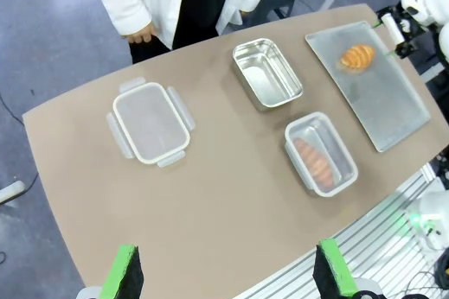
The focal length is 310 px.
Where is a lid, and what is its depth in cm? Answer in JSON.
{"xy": [154, 129], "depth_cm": 69.7}
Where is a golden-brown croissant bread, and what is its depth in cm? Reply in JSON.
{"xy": [358, 57], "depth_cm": 85.2}
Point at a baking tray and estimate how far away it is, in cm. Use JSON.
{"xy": [387, 104], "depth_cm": 87.2}
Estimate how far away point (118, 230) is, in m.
0.623
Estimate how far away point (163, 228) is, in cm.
64.4
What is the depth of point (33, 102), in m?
1.503
